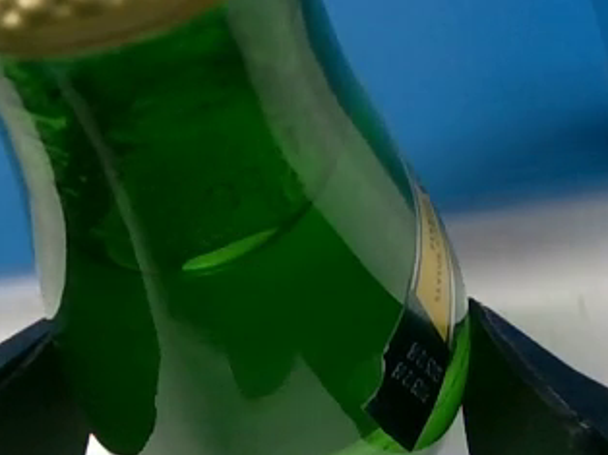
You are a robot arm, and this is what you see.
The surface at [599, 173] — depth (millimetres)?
Approximately 245 mm.
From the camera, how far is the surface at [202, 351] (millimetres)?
Approximately 94 mm.
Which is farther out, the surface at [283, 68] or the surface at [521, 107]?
The surface at [521, 107].
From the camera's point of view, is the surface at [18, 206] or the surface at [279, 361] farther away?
The surface at [18, 206].
